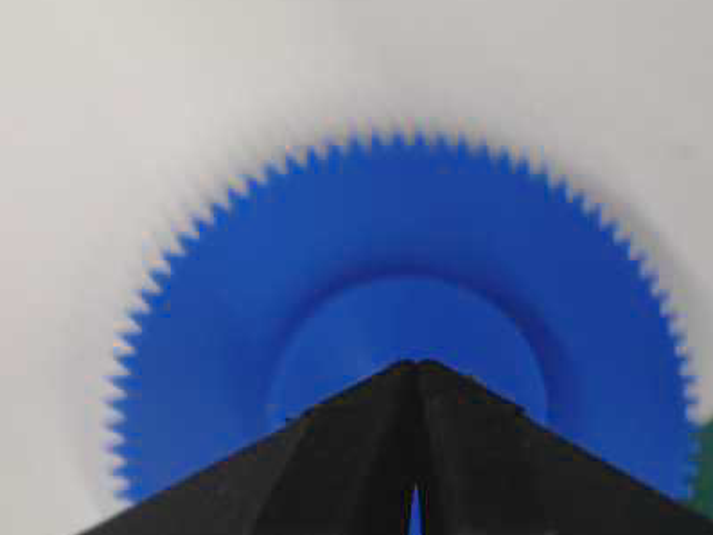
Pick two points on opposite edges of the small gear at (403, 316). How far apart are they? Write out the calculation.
Real size ≈ 11.7 cm
Endpoints: (133, 320), (667, 313)
Size in the image = sqrt((667 - 133)^2 + (320 - 313)^2) = 534 px
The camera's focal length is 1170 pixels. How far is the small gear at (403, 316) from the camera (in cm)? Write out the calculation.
Distance from the camera = focal length * real size / size in the image = 1170 * 11.7 / 534 = 25.6 cm
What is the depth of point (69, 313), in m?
0.269
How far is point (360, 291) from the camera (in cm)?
25.9
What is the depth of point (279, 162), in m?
0.273
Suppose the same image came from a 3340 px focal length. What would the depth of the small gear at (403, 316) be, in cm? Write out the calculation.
Distance from the camera = focal length * real size / size in the image = 3340 * 11.7 / 534 = 73.2 cm
